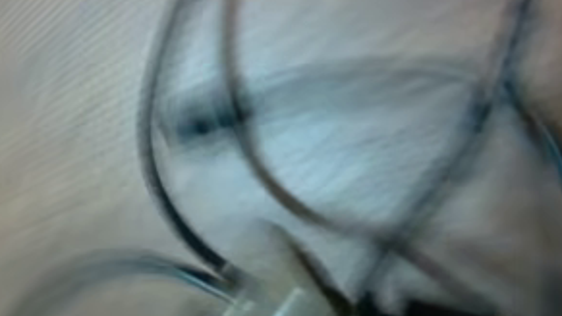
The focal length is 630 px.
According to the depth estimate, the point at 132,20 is 0.16 metres from the camera.
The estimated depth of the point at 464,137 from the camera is 0.12 metres.
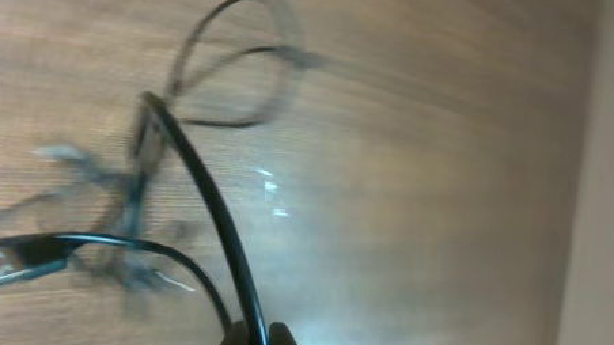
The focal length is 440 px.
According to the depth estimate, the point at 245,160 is 0.33 metres from the camera.
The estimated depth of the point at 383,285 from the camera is 0.44 metres.
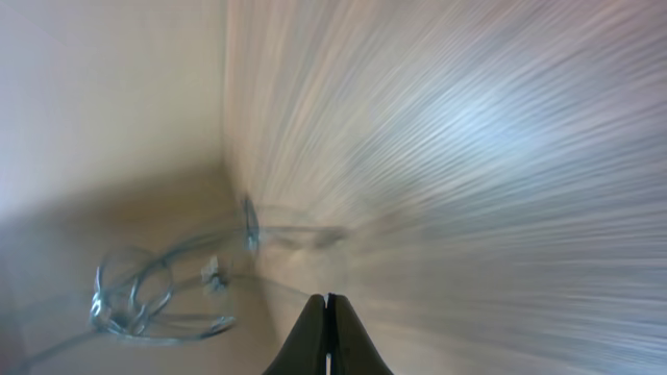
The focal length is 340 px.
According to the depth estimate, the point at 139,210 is 0.98 metres from the camera.
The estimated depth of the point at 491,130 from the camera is 0.15 metres.
